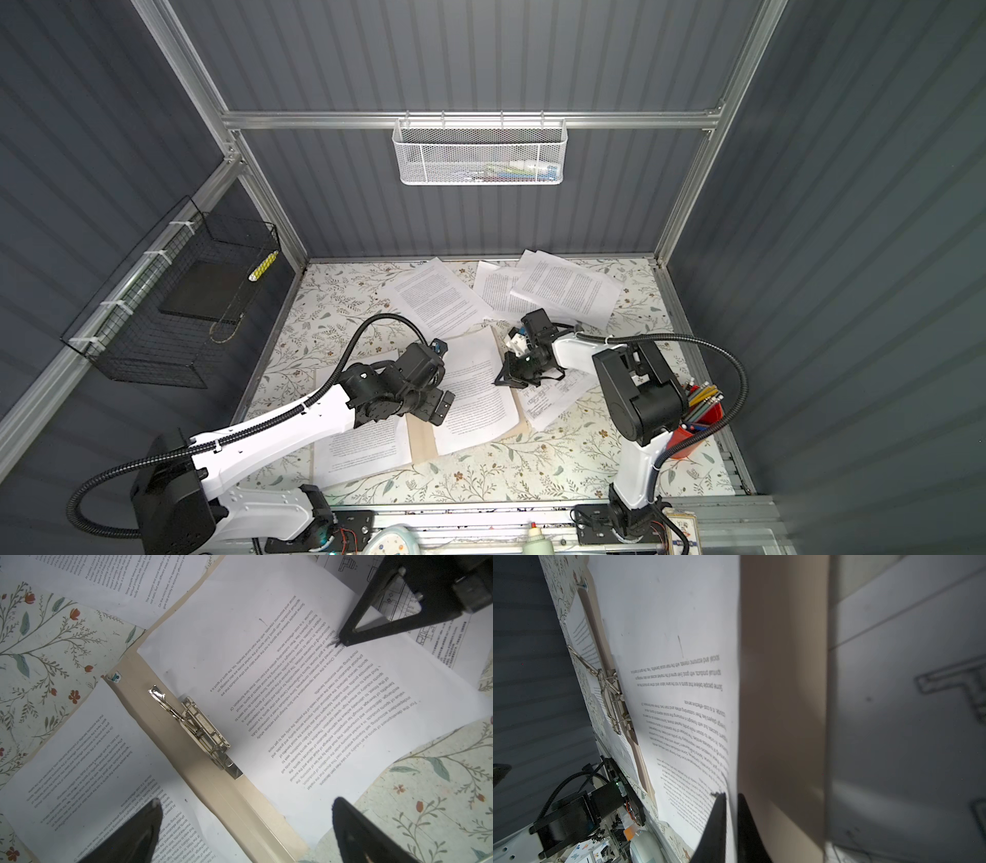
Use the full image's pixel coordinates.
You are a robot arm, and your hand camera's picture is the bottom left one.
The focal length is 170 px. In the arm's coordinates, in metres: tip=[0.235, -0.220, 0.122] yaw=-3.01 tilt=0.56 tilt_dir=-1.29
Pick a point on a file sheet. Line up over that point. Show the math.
File sheet: pixel (293, 661)
Spot straight below the gripper: (253, 764)
Gap right in the image: about 0.048 m
Gap up in the image: about 0.112 m
Image right, in the arm's axes = (cos(yaw), sin(yaw)) = (cos(-3.01), sin(-3.01)) = (-0.991, -0.131)
Image up, in the arm's axes = (-sin(yaw), cos(yaw)) = (0.131, -0.991)
Move = gap right * image right + gap up * image up = 0.048 * (-0.991, -0.131) + 0.112 * (0.131, -0.991) = (-0.033, -0.117) m
Goal = tip + move = (0.235, -0.220) + (-0.033, -0.117) = (0.202, -0.337) m
Distance to move = sqrt((-0.033)^2 + (-0.117)^2) = 0.122 m
Already lined up (within 0.02 m)? 0.122 >= 0.02, so no
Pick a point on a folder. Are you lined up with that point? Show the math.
Folder: pixel (203, 784)
Spot straight below the gripper: (253, 764)
Gap right in the image: about -0.059 m
Gap up in the image: about -0.022 m
Image right, in the arm's axes = (cos(yaw), sin(yaw)) = (cos(-3.01), sin(-3.01)) = (-0.991, -0.131)
Image up, in the arm's axes = (-sin(yaw), cos(yaw)) = (0.131, -0.991)
Move = gap right * image right + gap up * image up = -0.059 * (-0.991, -0.131) + (-0.022) * (0.131, -0.991) = (0.056, 0.030) m
Goal = tip + move = (0.235, -0.220) + (0.056, 0.030) = (0.291, -0.190) m
Distance to move = sqrt(0.056^2 + 0.030^2) = 0.064 m
Lined up (within 0.02 m)? 0.064 >= 0.02, so no
